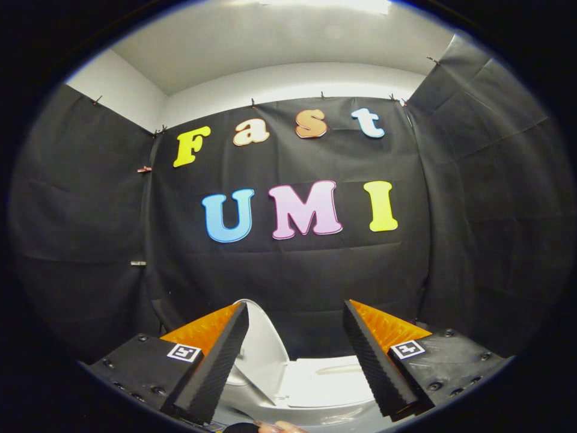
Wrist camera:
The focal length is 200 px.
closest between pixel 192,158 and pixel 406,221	Pixel 406,221
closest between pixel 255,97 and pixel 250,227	Pixel 250,227
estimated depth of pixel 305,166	105 centimetres
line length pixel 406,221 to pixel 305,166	66 centimetres
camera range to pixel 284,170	105 centimetres
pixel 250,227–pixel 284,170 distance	40 centimetres
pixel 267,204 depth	101 centimetres
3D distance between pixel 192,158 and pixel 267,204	65 centimetres
